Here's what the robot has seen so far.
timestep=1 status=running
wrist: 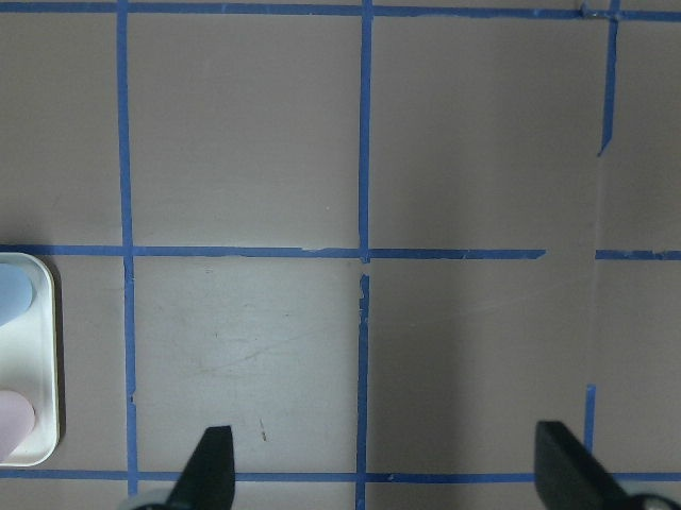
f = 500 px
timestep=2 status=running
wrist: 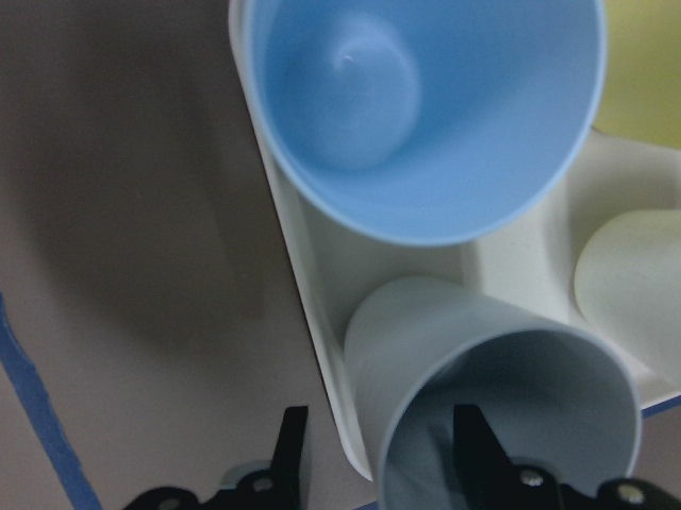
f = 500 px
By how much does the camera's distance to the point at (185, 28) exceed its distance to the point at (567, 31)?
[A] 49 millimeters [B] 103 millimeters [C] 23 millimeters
A
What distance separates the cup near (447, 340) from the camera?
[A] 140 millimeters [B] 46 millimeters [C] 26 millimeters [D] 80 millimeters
A
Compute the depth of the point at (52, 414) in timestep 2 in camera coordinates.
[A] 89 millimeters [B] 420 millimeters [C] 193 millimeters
C
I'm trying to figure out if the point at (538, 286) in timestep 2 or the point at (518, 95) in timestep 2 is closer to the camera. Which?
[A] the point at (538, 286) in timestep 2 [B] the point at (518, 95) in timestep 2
B
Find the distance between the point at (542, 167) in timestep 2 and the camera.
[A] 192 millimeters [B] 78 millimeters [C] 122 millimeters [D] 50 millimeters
C
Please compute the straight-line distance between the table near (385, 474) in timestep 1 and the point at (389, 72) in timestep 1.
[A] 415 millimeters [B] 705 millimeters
A
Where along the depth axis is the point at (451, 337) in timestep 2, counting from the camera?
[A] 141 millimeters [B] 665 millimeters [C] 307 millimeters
A
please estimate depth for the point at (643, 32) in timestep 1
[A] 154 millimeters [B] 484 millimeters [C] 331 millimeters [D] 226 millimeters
B
